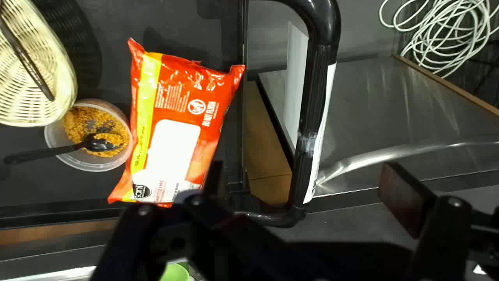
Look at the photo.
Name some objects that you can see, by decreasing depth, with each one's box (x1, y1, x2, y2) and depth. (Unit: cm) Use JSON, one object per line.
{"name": "white cable", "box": [379, 0, 499, 78], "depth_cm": 132.3}
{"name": "black plastic spoon", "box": [4, 133, 123, 165], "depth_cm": 44.2}
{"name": "clear plastic container", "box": [44, 99, 133, 172], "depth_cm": 42.1}
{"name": "red wipes package", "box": [108, 39, 245, 206], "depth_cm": 39.7}
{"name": "white wicker basket", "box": [0, 0, 77, 127], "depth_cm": 38.2}

